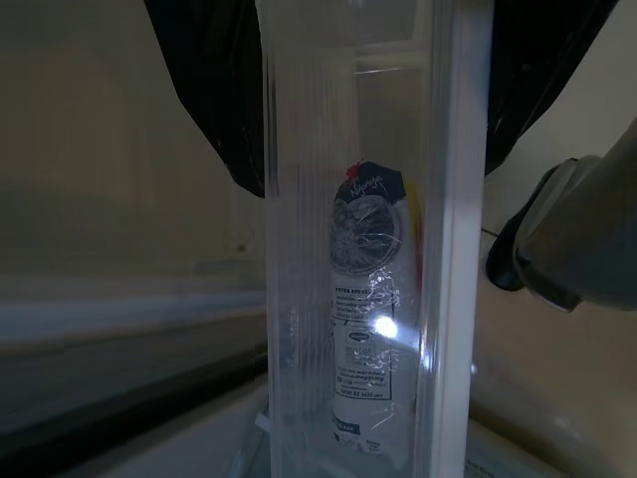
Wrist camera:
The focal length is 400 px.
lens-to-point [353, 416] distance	0.110 m
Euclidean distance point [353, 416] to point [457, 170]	0.073 m
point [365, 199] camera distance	0.099 m
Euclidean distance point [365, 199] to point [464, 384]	0.049 m
